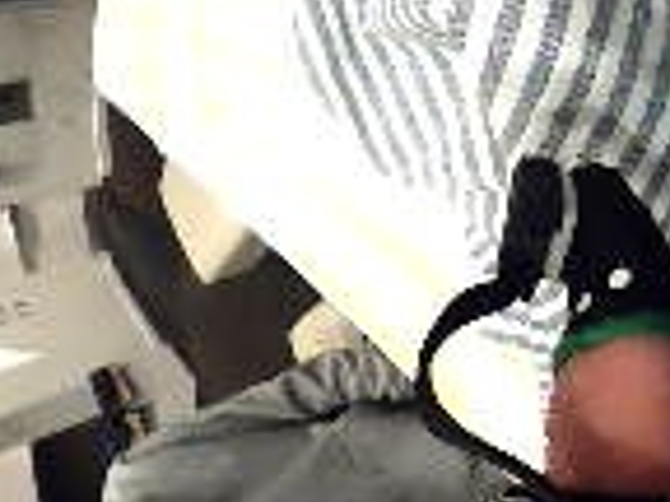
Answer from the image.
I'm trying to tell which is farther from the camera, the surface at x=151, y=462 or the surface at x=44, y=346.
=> Of the two, the surface at x=151, y=462 and the surface at x=44, y=346, the farther is the surface at x=44, y=346.
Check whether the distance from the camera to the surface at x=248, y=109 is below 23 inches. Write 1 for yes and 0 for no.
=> 1
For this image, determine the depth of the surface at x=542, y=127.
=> Measured from the camera, the surface at x=542, y=127 is 4.9 inches away.
